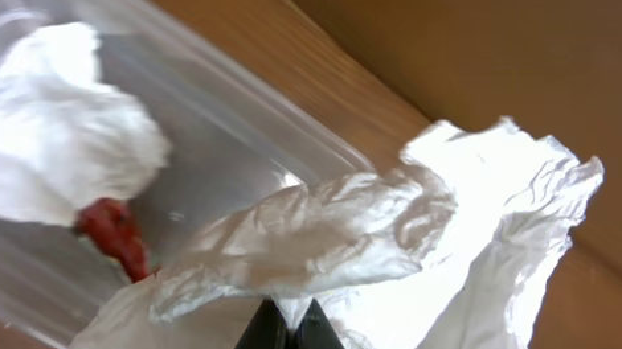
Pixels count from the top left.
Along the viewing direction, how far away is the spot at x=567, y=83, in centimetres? 28.2 centimetres
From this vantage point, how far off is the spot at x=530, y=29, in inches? 10.3 inches
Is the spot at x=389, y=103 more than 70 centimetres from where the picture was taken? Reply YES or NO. NO
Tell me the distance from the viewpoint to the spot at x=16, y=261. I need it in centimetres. 30.4 centimetres
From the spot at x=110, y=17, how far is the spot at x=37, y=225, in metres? 0.171 metres
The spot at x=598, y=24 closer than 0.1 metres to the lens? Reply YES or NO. NO
